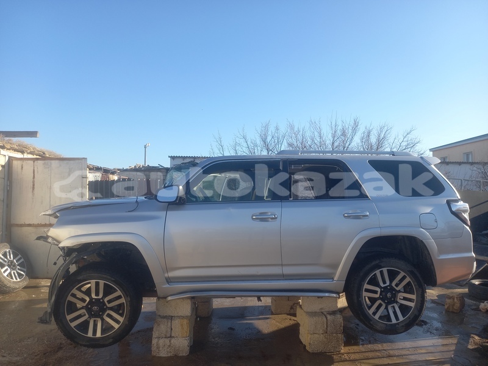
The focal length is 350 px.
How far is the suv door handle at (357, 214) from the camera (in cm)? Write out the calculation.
Endpoints: (343, 214), (369, 214)
Physical span ≈ 25.0 cm
Span in pixels = 369 − 343 = 26 px
Depth = focal length × physical span / span in pixels = 350 × 25.0 / 26 = 336.5 cm
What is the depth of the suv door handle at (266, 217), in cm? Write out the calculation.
Endpoints: (251, 216), (277, 216)
Physical span ≈ 25.2 cm
Span in pixels = 277 − 251 = 26 px
Depth = focal length × physical span / span in pixels = 350 × 25.2 / 26 = 339.2 cm
